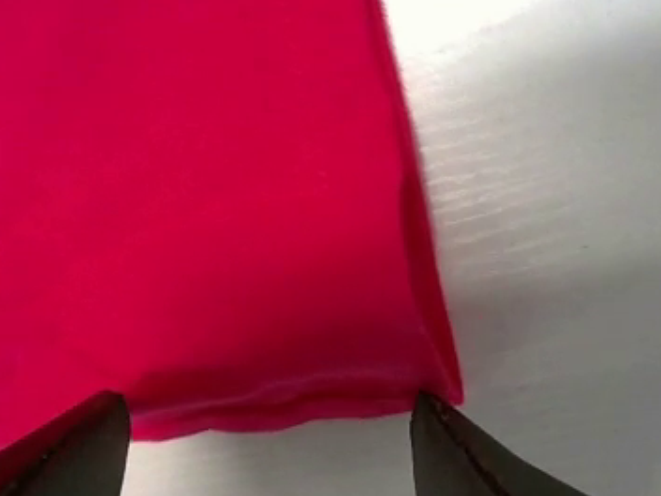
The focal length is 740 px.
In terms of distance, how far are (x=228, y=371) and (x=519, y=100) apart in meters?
0.080

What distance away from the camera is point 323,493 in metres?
0.163

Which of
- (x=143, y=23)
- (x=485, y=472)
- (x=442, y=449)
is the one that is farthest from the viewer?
(x=143, y=23)

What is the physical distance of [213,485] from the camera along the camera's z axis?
17.0cm

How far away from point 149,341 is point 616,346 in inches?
3.78

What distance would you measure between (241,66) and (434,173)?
1.60 inches

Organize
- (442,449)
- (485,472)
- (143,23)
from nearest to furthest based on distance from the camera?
(485,472) < (442,449) < (143,23)

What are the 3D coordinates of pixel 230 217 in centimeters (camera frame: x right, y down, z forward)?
(-2.0, -0.6, 14.8)

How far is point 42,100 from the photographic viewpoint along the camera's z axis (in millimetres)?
151

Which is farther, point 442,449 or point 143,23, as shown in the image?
point 143,23

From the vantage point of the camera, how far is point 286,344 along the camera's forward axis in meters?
0.153

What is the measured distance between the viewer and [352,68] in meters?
0.134

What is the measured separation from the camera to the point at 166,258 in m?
0.154

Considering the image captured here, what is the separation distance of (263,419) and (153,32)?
8.3 centimetres

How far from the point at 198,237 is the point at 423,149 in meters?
0.049

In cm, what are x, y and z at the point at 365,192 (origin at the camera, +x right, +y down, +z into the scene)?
(0.6, -1.0, 13.9)

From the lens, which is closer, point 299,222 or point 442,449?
point 442,449

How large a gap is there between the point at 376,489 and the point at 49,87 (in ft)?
0.358

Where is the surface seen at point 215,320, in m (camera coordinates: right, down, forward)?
(-0.025, 0.015, 0.155)

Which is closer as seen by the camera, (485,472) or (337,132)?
(485,472)

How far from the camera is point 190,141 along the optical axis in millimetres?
146

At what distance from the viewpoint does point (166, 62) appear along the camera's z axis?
0.143m

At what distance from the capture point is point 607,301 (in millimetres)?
136
